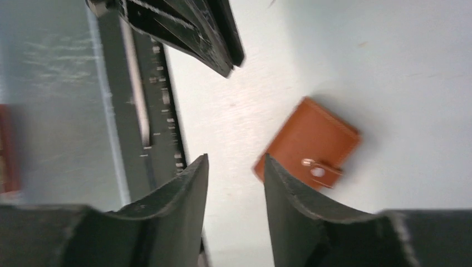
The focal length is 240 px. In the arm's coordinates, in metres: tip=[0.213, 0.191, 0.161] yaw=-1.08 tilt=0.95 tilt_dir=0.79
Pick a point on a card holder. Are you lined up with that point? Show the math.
Card holder: pixel (316, 140)
Going straight down, the gripper lands at: (280, 148)
Offset right in the picture ≈ 0.039 m
Offset up in the picture ≈ 0.009 m
Picture right, in the arm's axes = (cos(yaw), sin(yaw)) = (cos(-1.08), sin(-1.08)) = (0.471, -0.882)
Picture up, in the arm's axes = (-sin(yaw), cos(yaw)) = (0.882, 0.471)
Move = offset right · picture right + offset up · picture up = 0.039 · (0.471, -0.882) + 0.009 · (0.882, 0.471) = (0.026, -0.030) m
Target = tip + move = (0.213, 0.191) + (0.026, -0.030) = (0.239, 0.161) m
Distance to move = √(0.026² + (-0.030)²) = 0.040 m
Lined up (within 0.02 m)? 0.040 ≥ 0.02, so no
